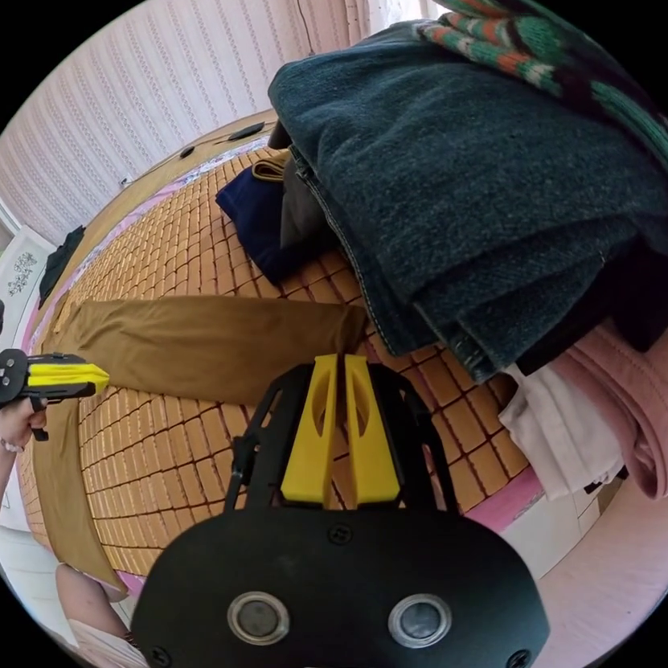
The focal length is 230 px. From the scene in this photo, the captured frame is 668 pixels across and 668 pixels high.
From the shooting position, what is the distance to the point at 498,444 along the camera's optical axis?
13.5 centimetres

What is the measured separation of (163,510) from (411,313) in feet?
0.933

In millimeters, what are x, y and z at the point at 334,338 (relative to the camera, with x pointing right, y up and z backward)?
(1, -3, -193)

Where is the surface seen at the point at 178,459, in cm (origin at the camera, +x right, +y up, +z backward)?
(-15.4, -11.8, -16.7)

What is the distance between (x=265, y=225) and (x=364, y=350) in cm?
17.4

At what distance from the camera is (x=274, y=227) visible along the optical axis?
0.227m

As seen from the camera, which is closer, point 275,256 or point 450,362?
point 450,362

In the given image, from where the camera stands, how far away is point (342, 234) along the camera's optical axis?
0.130 metres

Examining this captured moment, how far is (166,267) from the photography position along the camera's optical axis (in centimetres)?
30.8

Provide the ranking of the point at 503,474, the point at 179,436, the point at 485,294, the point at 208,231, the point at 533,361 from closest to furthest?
the point at 485,294, the point at 533,361, the point at 503,474, the point at 179,436, the point at 208,231

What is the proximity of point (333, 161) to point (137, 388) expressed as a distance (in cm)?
29.8

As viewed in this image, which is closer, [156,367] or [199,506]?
[199,506]

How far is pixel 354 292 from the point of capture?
214mm

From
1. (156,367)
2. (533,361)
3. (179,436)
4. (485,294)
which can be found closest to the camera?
(485,294)

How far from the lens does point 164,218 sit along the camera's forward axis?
1.362 feet

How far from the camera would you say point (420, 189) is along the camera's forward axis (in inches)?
1.83

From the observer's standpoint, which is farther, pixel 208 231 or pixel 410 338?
pixel 208 231

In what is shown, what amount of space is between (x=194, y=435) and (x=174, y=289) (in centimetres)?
21.1

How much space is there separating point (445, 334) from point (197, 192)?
625mm

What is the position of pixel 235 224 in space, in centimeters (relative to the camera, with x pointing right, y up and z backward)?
(-12.6, 14.2, -26.0)

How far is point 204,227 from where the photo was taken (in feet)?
1.106

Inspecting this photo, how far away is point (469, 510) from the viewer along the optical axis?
118 mm

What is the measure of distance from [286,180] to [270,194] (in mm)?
30
